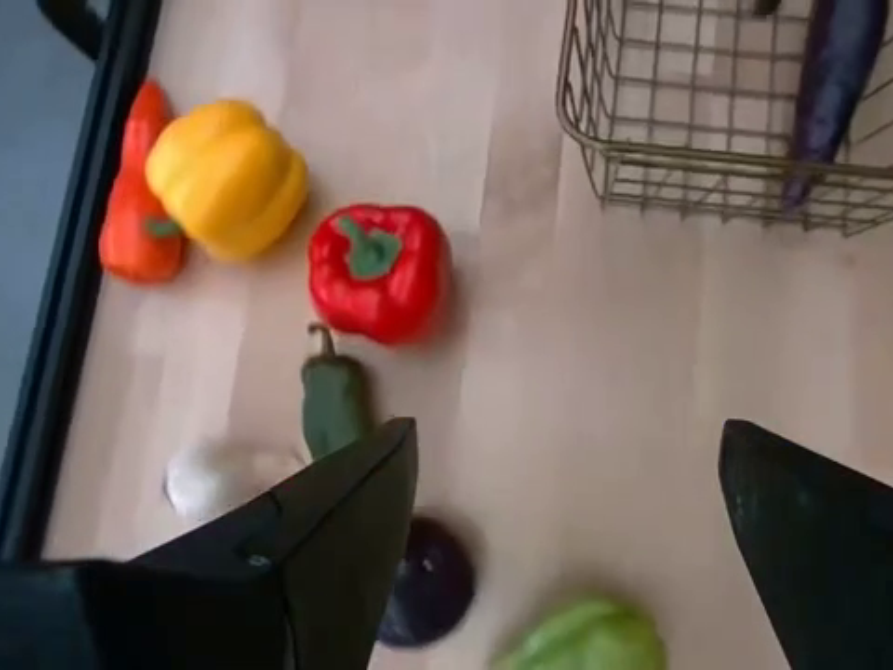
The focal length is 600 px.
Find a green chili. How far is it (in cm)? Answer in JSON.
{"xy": [332, 395], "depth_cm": 33.3}
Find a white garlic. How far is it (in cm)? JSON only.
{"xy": [216, 475], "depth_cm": 32.1}
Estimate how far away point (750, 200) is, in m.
0.372
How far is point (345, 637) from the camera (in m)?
0.074
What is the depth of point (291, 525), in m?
0.066
